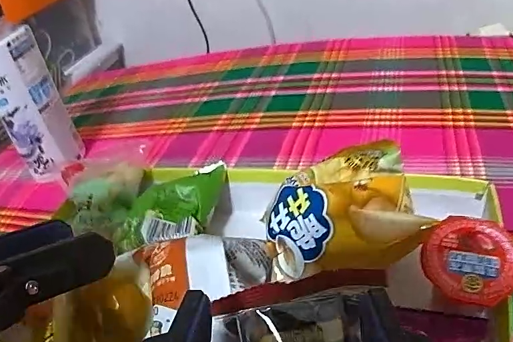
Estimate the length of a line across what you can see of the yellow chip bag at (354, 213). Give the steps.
Real size ≈ 6.4 cm
Opposite edges: (278, 250), (407, 188)
Size in the image = sqrt((407 - 278)^2 + (250 - 188)^2) = 143 px
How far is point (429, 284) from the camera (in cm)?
16.5
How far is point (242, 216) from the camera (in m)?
0.265
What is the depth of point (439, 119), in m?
0.316
